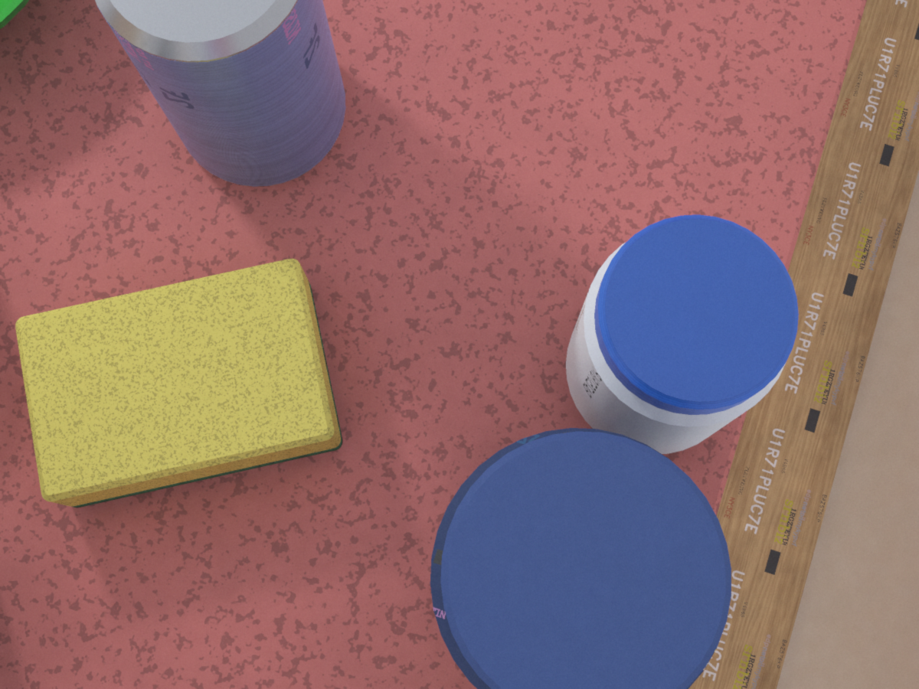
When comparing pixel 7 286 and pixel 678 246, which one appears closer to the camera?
pixel 678 246

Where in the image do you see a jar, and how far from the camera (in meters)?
(681,332), 0.367 meters

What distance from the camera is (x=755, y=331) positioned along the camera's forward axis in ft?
1.20

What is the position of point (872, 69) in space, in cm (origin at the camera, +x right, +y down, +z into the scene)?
(47.1, -31.4, 142.2)

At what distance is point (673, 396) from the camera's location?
363 millimetres

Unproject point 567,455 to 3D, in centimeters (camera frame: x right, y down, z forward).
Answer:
(3.0, 3.1, 34.2)

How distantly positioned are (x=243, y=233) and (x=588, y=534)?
0.21 meters

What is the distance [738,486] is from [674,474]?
1023 millimetres

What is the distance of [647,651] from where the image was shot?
33.1 cm

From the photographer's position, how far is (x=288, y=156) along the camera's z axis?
1.492ft

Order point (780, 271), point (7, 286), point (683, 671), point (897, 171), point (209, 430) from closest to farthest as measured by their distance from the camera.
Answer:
point (683, 671) < point (780, 271) < point (209, 430) < point (7, 286) < point (897, 171)

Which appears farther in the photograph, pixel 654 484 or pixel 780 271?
pixel 780 271

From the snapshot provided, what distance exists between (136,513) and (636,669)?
210 millimetres

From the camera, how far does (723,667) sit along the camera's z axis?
129.2cm

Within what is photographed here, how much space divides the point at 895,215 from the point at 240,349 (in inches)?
43.88

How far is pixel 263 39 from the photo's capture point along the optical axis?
36.8 centimetres

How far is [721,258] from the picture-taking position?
37.1 centimetres

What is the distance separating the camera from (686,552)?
33.6cm
